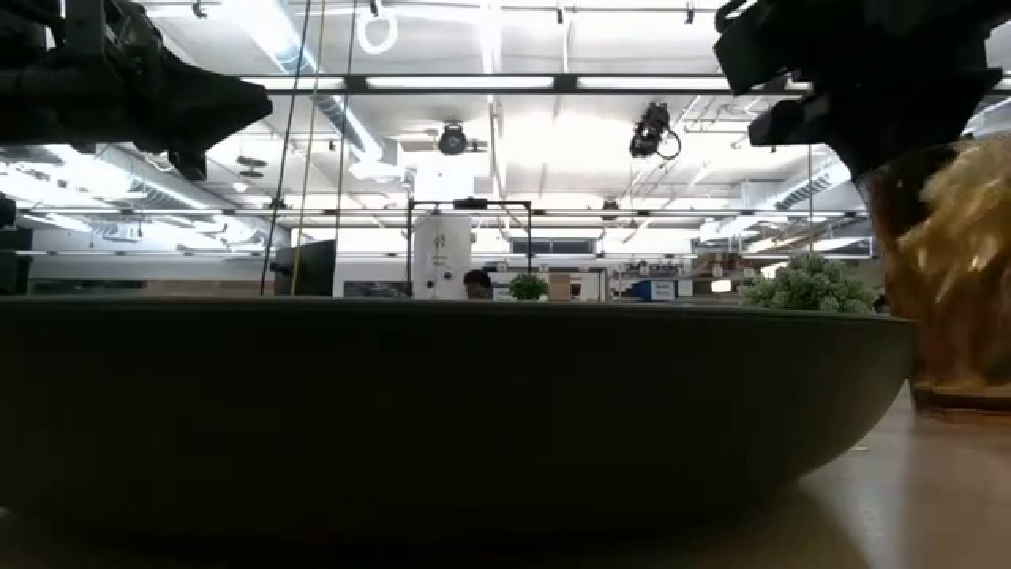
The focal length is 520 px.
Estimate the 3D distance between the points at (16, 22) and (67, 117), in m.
0.080
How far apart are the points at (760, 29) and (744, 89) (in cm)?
4.8
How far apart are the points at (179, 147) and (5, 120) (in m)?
0.107
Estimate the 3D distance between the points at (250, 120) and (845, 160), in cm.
43.9
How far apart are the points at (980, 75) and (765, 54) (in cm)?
9.5
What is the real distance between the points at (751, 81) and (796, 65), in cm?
3.6
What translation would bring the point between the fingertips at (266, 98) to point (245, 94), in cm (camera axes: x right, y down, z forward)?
-0.7, 0.3, -2.0
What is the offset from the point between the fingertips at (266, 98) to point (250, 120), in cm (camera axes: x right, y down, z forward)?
-1.7, 1.6, 0.8
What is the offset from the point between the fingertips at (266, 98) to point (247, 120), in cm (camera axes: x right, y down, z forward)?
-1.8, 1.7, 0.5
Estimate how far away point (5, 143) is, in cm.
38.3
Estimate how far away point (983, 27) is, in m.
0.224
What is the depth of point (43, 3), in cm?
40.2
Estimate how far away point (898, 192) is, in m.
0.266
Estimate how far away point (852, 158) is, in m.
0.290
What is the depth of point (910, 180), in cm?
26.5
